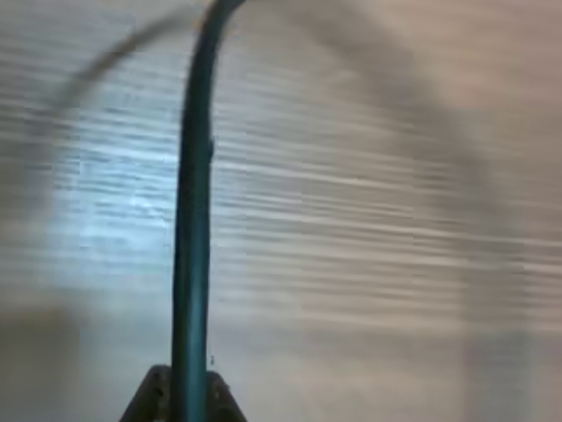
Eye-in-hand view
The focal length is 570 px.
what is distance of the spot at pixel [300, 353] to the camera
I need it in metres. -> Estimated at 0.195 m.
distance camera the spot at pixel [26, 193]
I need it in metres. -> I'd estimate 0.154 m.
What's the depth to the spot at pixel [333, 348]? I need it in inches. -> Looks like 7.9 in.
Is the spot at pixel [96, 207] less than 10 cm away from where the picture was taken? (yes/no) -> No.
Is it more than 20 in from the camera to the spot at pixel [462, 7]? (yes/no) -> No.
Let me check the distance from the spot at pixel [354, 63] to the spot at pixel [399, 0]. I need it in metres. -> It comes to 0.032 m.
